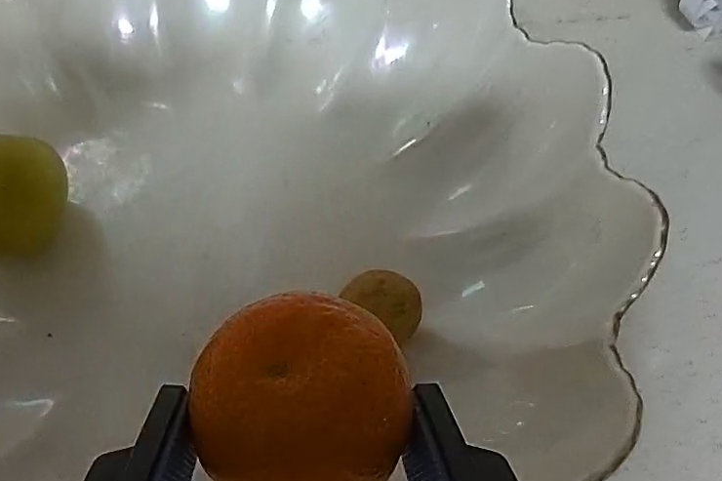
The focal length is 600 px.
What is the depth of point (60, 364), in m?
0.199
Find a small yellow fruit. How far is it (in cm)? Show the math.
Position in the image: (389, 296)
Opposite edges: (358, 275), (419, 323)
Apparent size = sqrt((419 - 358)**2 + (323 - 275)**2) = 78 px
True size ~ 2.5 cm
Distance = focal length * true size / apparent size = 600 * 2.5 / 78 = 19.2 cm
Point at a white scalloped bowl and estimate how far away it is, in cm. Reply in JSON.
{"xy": [265, 110], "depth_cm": 25.3}
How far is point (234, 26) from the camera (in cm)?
25.2
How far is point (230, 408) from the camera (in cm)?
10.4
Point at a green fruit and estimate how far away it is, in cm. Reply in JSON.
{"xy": [5, 185], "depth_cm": 19.1}
